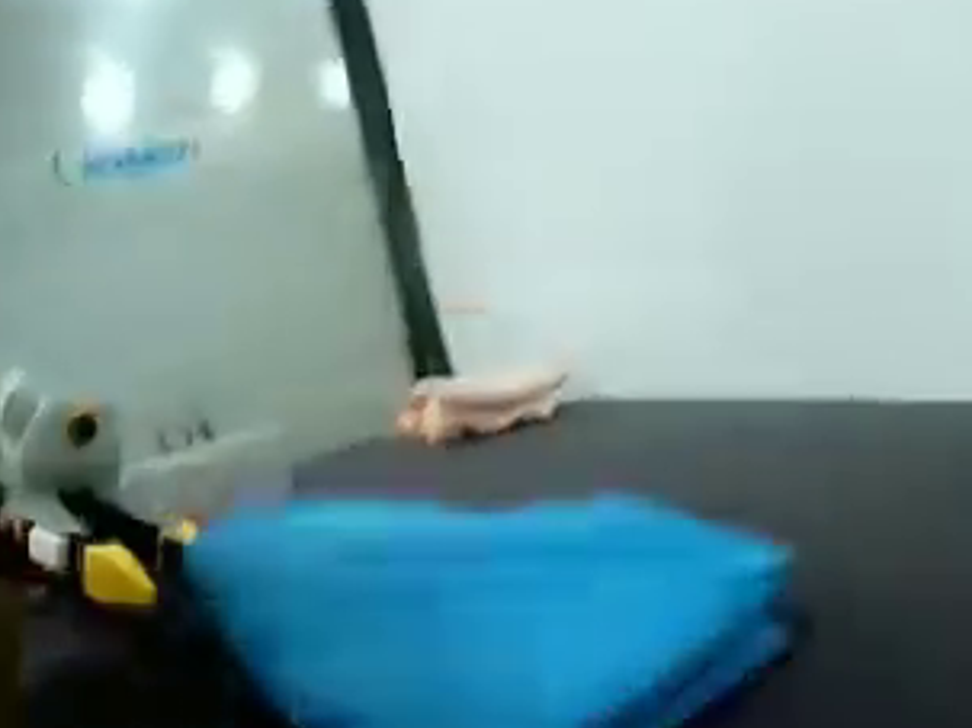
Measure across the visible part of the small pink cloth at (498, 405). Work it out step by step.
Real size ≈ 20.3 cm
Endpoints: (397, 415), (557, 400)
Size in pixels = √((557 − 397)² + (415 − 400)²) = 161 px
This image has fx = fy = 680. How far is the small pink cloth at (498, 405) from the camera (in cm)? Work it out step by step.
Depth = focal length × real size / size in pixels = 680 × 20.3 / 161 = 85.7 cm
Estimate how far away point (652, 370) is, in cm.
78.8
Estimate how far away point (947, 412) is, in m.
0.432
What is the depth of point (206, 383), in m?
1.027
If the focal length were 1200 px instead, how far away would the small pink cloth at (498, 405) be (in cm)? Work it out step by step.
Depth = focal length × real size / size in pixels = 1200 × 20.3 / 161 = 151.3 cm
